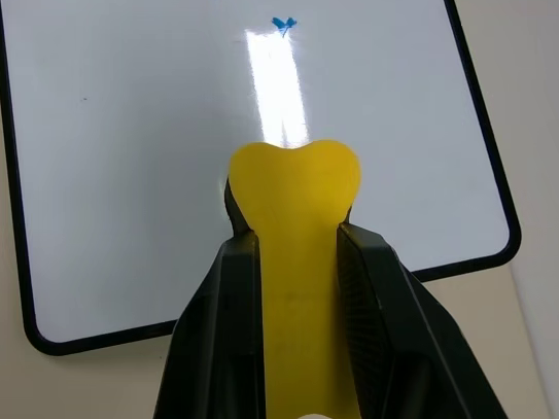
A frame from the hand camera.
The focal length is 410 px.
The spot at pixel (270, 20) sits 19.2 cm from the camera.
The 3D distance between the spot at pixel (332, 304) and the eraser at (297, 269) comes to 1.1 cm.
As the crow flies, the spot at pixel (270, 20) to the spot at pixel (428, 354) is 17.3 cm.
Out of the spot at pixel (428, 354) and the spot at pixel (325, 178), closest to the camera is the spot at pixel (428, 354).
